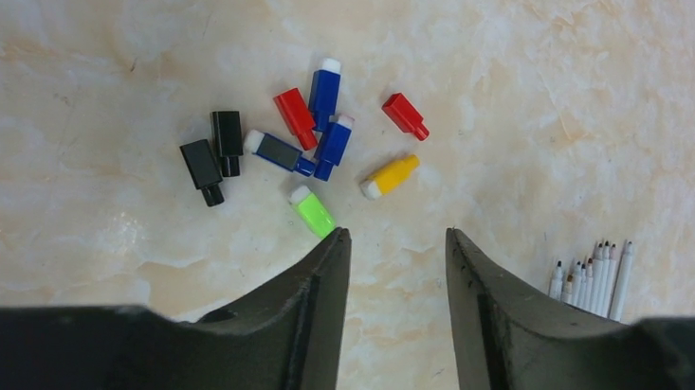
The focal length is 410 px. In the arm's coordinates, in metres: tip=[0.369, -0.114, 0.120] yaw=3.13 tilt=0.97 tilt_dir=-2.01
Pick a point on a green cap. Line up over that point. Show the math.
Green cap: pixel (304, 200)
Where the gripper would land: (309, 217)
Gap right in the image ≈ -0.002 m
Gap up in the image ≈ 0.010 m
Image right, in the arm's axes = (cos(yaw), sin(yaw)) = (cos(3.13), sin(3.13)) = (-1.000, 0.012)
Image up, in the arm's axes = (-sin(yaw), cos(yaw)) = (-0.012, -1.000)
Move = gap right · image right + gap up · image up = -0.002 · (-1.000, 0.012) + 0.010 · (-0.012, -1.000) = (0.002, -0.010) m
Goal = tip + move = (0.369, -0.114) + (0.002, -0.010) = (0.371, -0.124) m
Distance to move = √(0.002² + (-0.010)²) = 0.010 m
Lined up before the move (within 0.02 m)? 0.010 < 0.02, so yes
